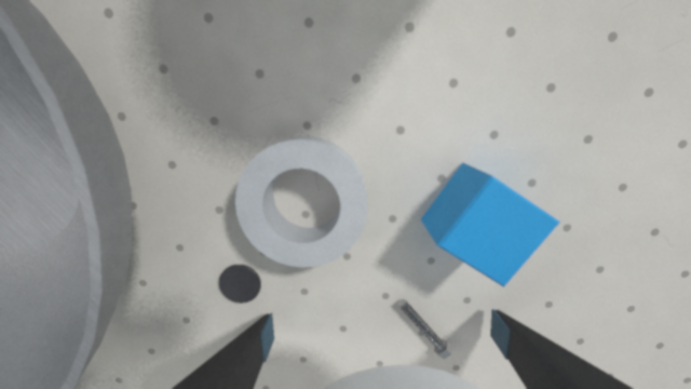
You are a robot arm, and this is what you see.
The z-distance from the camera to the coin near x=240, y=283 is 6.2 inches.
The z-distance from the camera to the bolt near x=427, y=331 is 6.2 inches.
The z-distance from the camera to the spot at pixel x=228, y=122 is 5.5 inches.
The z-distance from the camera to the spot at pixel x=516, y=232 is 4.6 inches.
The z-distance from the camera to the cube near x=487, y=224 is 4.6 inches.
The z-distance from the camera to the spot at pixel x=510, y=286 is 6.2 inches.
As the crow flies, the spot at pixel x=306, y=362 to the bolt near x=427, y=331 is 2.7 inches.
The spot at pixel x=306, y=362 sits 6.7 inches from the camera.
